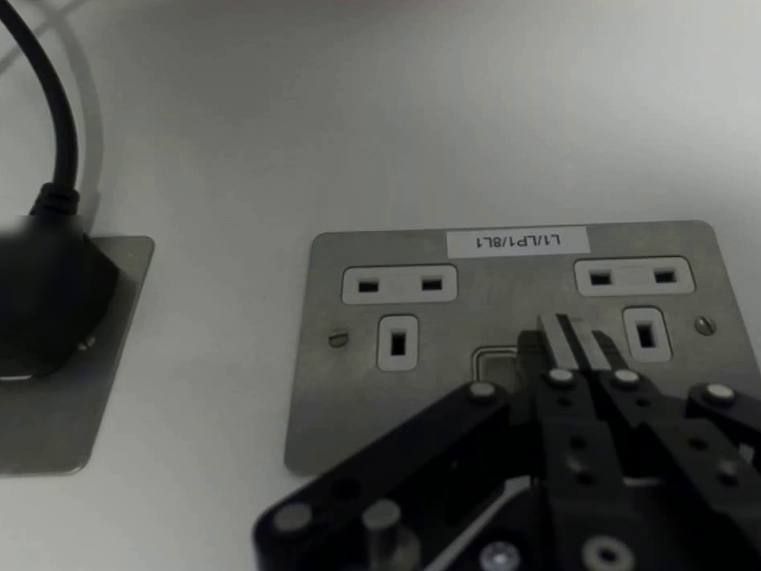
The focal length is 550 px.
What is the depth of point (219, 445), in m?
0.167
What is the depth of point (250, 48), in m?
0.261
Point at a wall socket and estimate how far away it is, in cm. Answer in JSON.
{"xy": [502, 296], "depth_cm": 18.9}
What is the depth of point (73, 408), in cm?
17.3
